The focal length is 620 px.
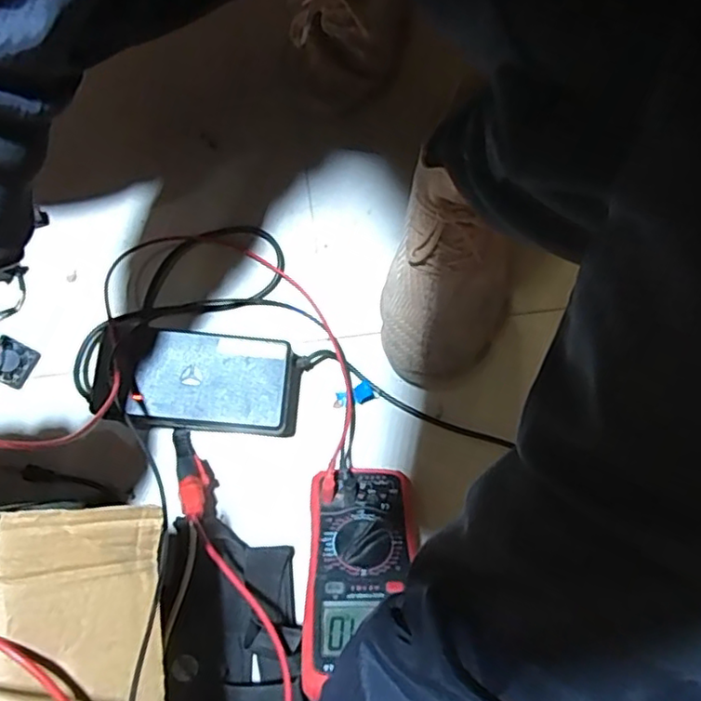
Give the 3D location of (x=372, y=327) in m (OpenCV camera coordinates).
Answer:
(0.021, -0.022, 0.601)

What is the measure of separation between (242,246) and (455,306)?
21.8 centimetres

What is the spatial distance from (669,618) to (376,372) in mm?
462

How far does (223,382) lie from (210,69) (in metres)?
0.331

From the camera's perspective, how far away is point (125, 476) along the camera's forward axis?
569 mm

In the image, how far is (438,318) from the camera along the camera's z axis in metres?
0.552

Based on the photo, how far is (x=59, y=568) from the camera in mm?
376

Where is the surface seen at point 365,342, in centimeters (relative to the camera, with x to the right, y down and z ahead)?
(1.5, -0.8, 60.0)

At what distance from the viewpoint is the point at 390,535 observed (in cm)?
50.3

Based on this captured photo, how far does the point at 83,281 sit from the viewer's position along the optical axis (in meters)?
0.602

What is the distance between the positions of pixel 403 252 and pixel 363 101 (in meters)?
0.189

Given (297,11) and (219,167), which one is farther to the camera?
(219,167)

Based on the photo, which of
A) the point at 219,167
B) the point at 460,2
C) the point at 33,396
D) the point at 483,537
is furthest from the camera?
the point at 219,167

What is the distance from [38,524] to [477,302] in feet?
1.264

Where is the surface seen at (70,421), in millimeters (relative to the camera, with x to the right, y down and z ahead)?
(-258, 66, 572)

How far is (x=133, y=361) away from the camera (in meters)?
0.525

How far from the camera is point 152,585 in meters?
0.404

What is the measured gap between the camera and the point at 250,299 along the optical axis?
1.986ft

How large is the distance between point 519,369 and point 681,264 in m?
0.473

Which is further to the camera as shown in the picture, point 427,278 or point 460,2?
point 427,278

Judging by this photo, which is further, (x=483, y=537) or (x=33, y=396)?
(x=33, y=396)

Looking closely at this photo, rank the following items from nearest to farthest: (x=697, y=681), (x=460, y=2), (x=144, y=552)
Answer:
(x=697, y=681), (x=460, y=2), (x=144, y=552)

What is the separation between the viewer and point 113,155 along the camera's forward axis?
0.612 metres
